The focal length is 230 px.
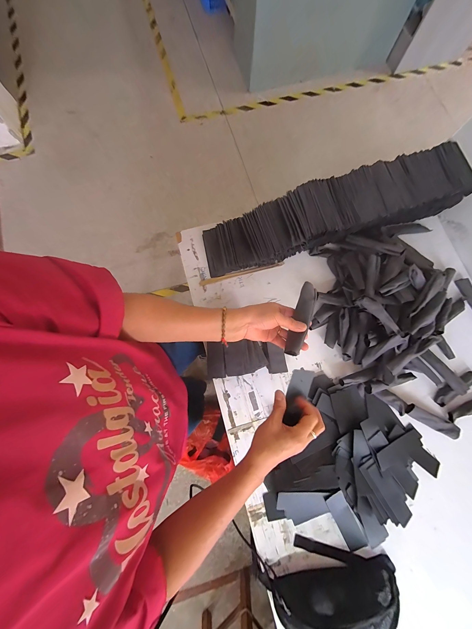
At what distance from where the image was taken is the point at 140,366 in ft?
1.264

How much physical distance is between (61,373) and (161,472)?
0.192 meters

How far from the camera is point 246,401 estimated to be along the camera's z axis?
25.74 inches

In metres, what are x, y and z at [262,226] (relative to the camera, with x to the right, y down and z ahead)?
(0.078, -0.260, 0.685)

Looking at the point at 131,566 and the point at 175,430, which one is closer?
the point at 131,566

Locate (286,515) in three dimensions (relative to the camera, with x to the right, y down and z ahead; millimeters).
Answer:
(127, 502, 582)

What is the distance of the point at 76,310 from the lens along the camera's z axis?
0.898 feet

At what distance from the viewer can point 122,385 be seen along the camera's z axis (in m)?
0.297

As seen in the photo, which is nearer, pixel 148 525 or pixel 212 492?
pixel 148 525

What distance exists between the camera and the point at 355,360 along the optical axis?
26.33 inches

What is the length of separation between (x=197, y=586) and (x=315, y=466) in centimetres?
123.2

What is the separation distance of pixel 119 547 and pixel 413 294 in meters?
0.747

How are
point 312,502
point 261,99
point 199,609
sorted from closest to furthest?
point 312,502 < point 199,609 < point 261,99

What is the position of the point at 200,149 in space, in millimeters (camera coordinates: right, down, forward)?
(-278, -1309, 1846)

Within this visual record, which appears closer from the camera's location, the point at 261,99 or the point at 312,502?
the point at 312,502

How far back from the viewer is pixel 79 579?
0.196 m

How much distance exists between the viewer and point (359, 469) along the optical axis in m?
0.594

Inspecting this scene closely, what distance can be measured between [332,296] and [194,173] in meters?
1.668

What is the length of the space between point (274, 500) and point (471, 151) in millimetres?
1122

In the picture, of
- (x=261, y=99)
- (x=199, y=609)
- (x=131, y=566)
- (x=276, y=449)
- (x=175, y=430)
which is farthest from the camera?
(x=261, y=99)

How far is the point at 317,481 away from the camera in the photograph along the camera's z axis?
22.52 inches

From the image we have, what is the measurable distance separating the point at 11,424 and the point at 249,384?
1.778 ft

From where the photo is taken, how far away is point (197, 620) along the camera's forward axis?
3.736ft
